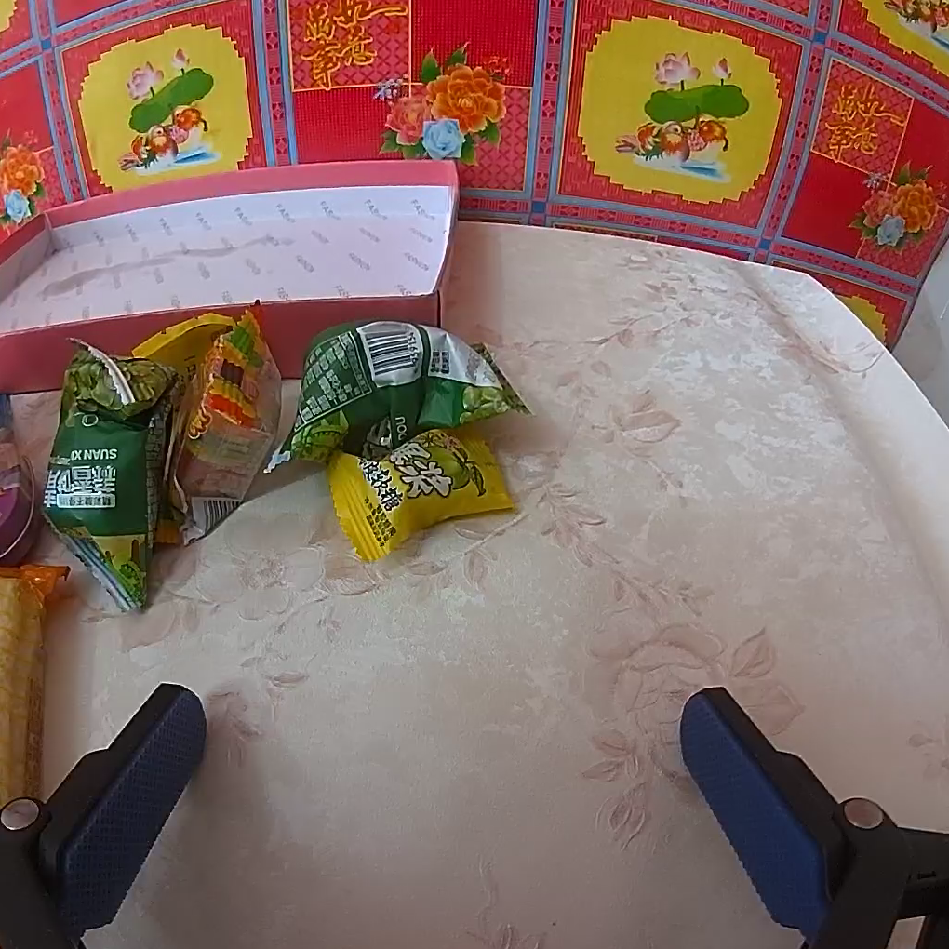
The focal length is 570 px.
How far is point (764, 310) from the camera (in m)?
0.228
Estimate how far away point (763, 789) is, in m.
0.071
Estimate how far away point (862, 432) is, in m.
0.178
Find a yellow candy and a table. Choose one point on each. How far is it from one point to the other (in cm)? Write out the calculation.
Yellow candy: pixel (418, 486), depth ~ 12.9 cm
Table: pixel (632, 555), depth ~ 13.9 cm
Gap in the image plane ~ 5.6 cm
Depth gap = 13.9 - 12.9 = 1.0 cm
Straight-line distance = sqrt(gap in the image plane**2 + depth gap**2) = sqrt(5.6**2 + 1.0**2) = 5.7 cm
